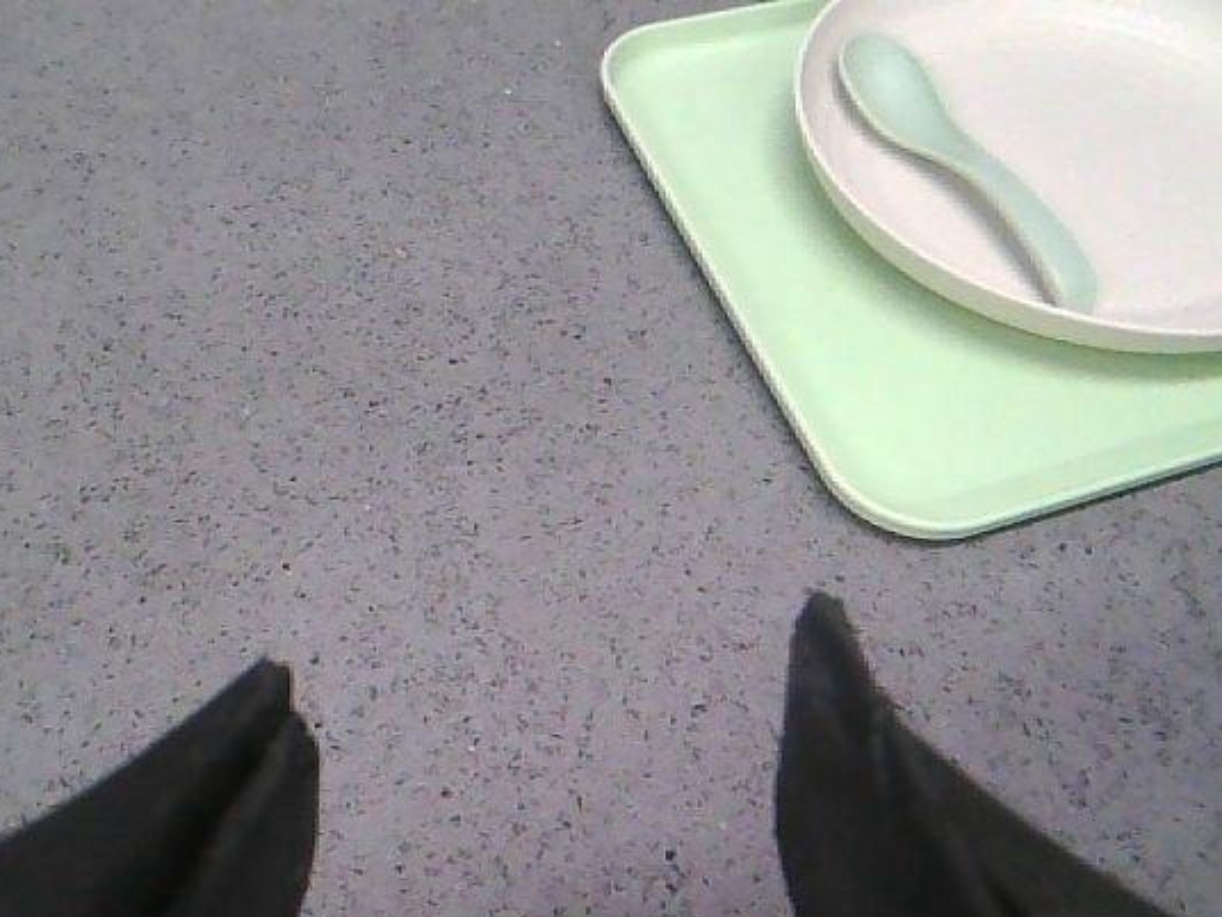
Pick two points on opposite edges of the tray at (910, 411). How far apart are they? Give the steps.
True span ≈ 24.6 cm
Edges: (604, 89), (1151, 480)
Apparent span = √((1151 - 604)² + (480 - 89)²) = 672 px
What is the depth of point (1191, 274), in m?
0.403
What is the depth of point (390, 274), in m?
0.400
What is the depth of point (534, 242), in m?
0.411
